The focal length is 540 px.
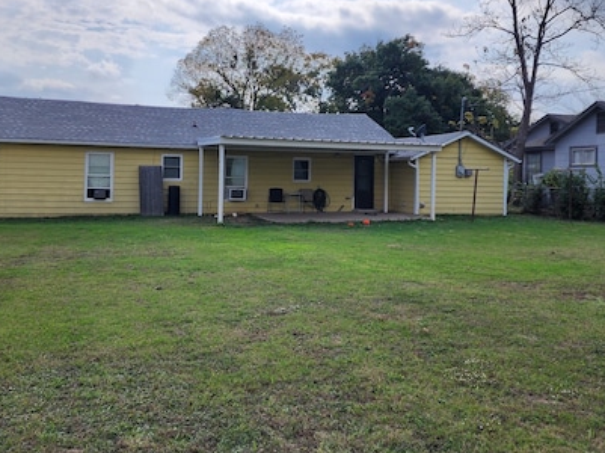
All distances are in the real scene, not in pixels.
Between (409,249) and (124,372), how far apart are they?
7054 mm

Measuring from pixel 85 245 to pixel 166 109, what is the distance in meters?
9.58

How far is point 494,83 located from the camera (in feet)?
89.7

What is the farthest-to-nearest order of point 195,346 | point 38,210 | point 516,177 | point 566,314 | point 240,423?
point 516,177 → point 38,210 → point 566,314 → point 195,346 → point 240,423

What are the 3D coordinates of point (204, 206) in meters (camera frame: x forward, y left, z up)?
(16.91, 3.10, 0.67)

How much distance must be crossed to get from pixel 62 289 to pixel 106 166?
34.2ft

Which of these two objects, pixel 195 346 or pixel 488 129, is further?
pixel 488 129

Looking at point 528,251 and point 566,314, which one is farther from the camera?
point 528,251

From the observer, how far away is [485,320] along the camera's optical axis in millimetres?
5152

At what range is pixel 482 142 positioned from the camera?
17.9 metres

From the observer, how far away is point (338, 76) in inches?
1368

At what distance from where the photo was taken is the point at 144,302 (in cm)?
559

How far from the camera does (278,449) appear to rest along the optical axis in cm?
284

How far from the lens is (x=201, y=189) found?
1646 centimetres

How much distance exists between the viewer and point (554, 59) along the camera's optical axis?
80.4 ft

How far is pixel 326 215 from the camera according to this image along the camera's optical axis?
55.2 ft

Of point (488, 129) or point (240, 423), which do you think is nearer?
point (240, 423)

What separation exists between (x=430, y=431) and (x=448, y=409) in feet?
0.99

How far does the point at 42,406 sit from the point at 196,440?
1018mm

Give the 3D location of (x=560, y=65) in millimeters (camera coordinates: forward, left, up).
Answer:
(24577, -11927, 7461)

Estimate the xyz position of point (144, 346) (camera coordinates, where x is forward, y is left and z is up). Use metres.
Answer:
(4.25, 1.23, -0.91)

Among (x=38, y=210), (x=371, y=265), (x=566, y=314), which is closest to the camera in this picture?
(x=566, y=314)

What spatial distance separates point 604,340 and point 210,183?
44.7ft
